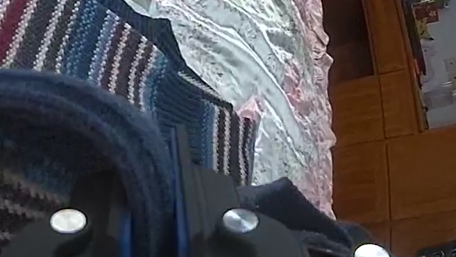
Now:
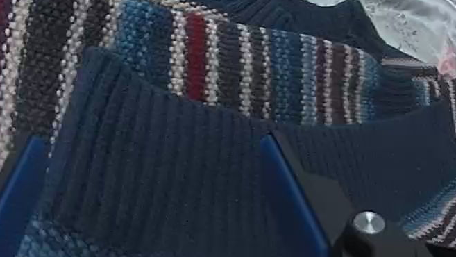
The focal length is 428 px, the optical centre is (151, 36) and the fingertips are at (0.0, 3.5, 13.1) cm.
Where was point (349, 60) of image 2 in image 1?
[142, 46]
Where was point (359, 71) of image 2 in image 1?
[150, 59]
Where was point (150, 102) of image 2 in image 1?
out of view
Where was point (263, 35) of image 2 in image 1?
out of view
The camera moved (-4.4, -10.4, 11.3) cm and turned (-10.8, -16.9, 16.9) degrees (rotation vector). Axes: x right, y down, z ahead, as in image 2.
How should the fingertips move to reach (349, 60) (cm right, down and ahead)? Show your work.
Match in image 1: (142, 46)
Lens distortion: noticeable, but triangulation still works here
With the camera's turn undone = (142, 46) rotated by (10.8, 16.9, -16.9) degrees = (262, -53)
Shift in y = -53 - 60 = -113 px
Pixels from centre = -53 - 36 = -89 px
Depth = (focal length * move down - pixels from centre * move ahead) / shift = (428 * (-10.4) - (-89) * 11.3) / (-113) = (-4451.2 - (-1005.7)) / (-113) = -3445.5 / (-113) = 30.5 cm
Right of the camera: about 15.2 cm
Down from the camera: about 1.8 cm
From the fingertips = (right, down, depth) - fingertips = (15.2, 1.8, 30.5) - (0.0, 3.5, 13.1) = (15.2, -1.7, 17.4) cm
Between the fingers? no
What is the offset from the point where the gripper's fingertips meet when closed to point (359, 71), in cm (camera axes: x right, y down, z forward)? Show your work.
Match in image 1: (150, 59)
Lens distortion: noticeable, but triangulation still works here
With the camera's turn undone = (150, 59) rotated by (10.8, 16.9, -16.9) degrees = (274, -42)
Shift in y = -42 - 71 = -113 px
Pixels from centre = -42 - 36 = -78 px
Depth = (focal length * move down - pixels from centre * move ahead) / shift = (428 * (-10.4) - (-78) * 11.3) / (-113) = (-4451.2 - (-881.4)) / (-113) = -3569.8 / (-113) = 31.6 cm
Right of the camera: about 16.9 cm
Down from the camera: about 2.8 cm
From the fingertips = (right, down, depth) - fingertips = (16.9, 2.8, 31.6) - (0.0, 3.5, 13.1) = (16.9, -0.7, 18.5) cm
Between the fingers? no
